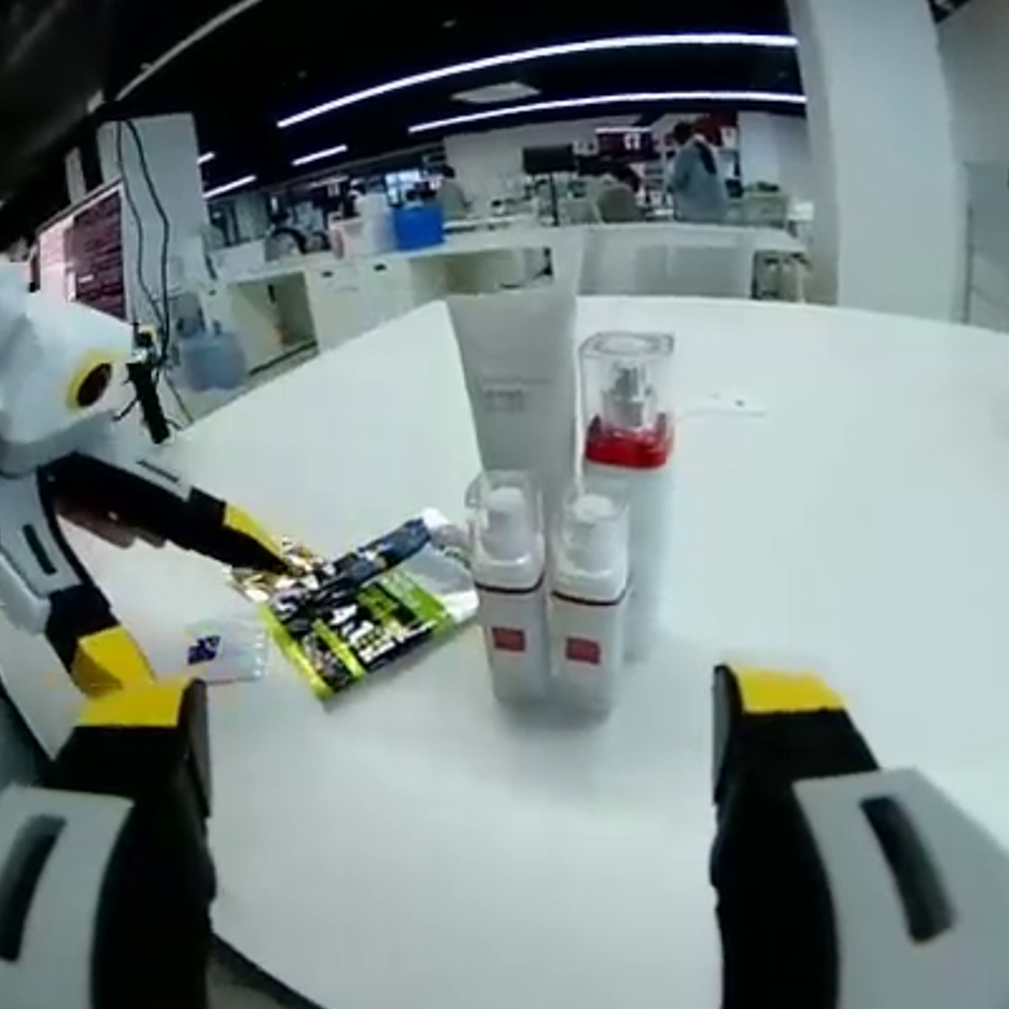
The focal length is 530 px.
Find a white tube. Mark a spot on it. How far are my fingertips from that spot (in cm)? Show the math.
Where the fingertips would meet: pixel (502, 659), depth ~ 12.8 cm
White tube: pixel (518, 336), depth ~ 22.7 cm
Forward = object depth - fingertip depth = 22.7 - 12.8 = 9.9 cm
Right of the fingertips ~ 1.5 cm
Down from the fingertips ~ -10.2 cm
Total distance = sqrt(forward**2 + right**2 + down**2) = sqrt(9.9**2 + 1.5**2 + (-10.2)**2) = 14.3 cm
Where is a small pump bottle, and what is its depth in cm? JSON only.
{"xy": [591, 538], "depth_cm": 19.2}
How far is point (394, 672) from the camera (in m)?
0.278
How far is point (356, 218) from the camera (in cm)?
300.7
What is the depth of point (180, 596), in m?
0.361
